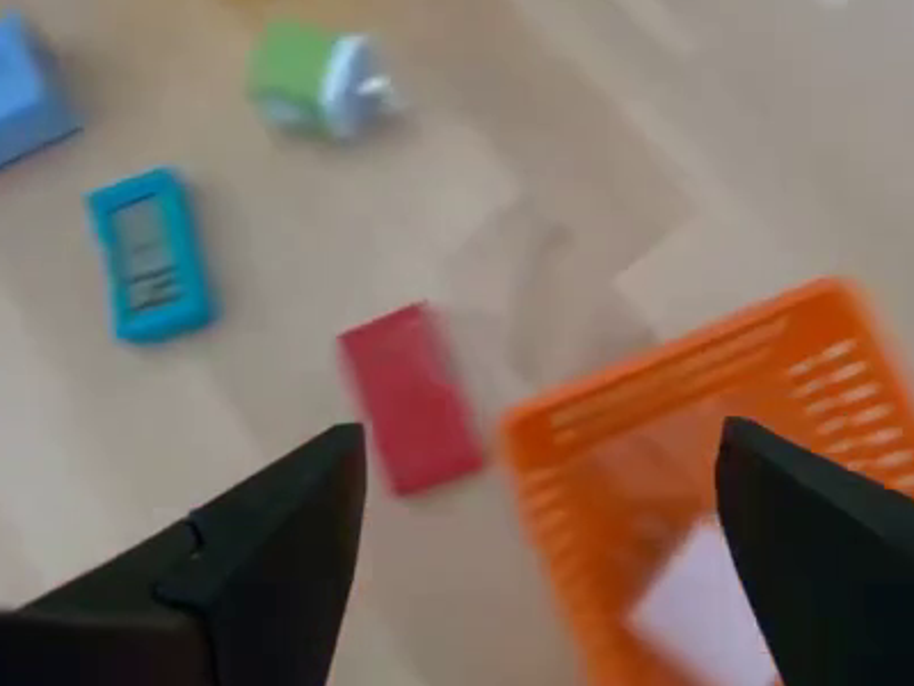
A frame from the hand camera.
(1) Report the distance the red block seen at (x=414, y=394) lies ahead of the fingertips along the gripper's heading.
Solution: 138 mm.
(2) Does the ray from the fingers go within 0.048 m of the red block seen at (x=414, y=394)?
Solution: No.
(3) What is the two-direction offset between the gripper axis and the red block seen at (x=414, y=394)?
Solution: Left 34 mm, then down 56 mm.
